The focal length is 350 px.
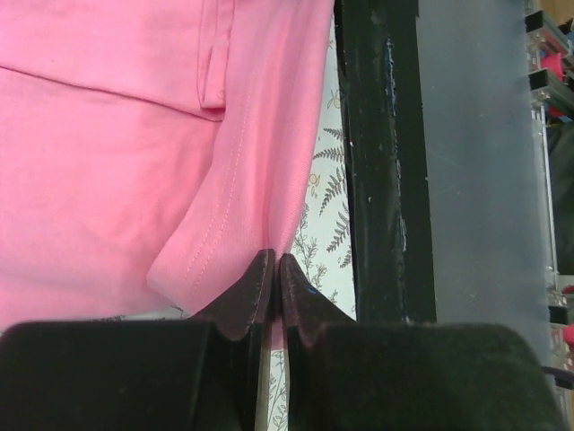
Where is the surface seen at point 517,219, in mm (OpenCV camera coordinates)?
(365, 1, 536)

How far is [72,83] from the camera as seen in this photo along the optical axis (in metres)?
0.163

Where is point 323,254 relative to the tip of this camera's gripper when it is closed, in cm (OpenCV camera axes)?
(3.5, 0.9, 12.1)

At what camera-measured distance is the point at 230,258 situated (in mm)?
153

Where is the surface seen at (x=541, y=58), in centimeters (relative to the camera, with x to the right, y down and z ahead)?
(50.7, -31.0, 67.5)

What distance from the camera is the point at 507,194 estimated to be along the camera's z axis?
51.8 centimetres

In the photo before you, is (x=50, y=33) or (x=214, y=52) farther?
(x=214, y=52)

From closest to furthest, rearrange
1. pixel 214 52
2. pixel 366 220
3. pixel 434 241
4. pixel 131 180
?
pixel 131 180, pixel 214 52, pixel 366 220, pixel 434 241

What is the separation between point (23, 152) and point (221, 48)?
0.119 m

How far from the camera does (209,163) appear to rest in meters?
0.204

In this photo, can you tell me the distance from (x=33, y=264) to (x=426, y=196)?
344 mm

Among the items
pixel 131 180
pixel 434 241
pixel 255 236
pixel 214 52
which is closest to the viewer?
pixel 255 236

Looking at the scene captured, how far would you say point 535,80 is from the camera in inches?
24.33

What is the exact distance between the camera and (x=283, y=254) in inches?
5.52

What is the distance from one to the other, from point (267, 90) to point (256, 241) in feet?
0.243

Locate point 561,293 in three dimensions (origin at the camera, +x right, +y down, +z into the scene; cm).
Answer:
(52.5, 13.8, 64.7)

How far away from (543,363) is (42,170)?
7.21 inches

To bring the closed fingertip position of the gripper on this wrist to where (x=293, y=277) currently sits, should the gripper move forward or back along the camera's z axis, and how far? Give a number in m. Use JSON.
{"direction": "back", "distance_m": 0.035}

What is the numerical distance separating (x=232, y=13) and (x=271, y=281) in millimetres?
179

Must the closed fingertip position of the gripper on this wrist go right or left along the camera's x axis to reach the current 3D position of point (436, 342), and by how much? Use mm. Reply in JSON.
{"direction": "right", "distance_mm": 16}

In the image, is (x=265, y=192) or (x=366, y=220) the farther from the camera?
(x=366, y=220)

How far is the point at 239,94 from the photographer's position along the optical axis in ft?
0.602

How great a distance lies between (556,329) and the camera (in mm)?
619

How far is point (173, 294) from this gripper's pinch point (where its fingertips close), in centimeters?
4.8

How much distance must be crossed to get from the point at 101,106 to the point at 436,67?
375mm

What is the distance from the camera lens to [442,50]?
16.42 inches

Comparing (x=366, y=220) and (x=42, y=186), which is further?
(x=366, y=220)
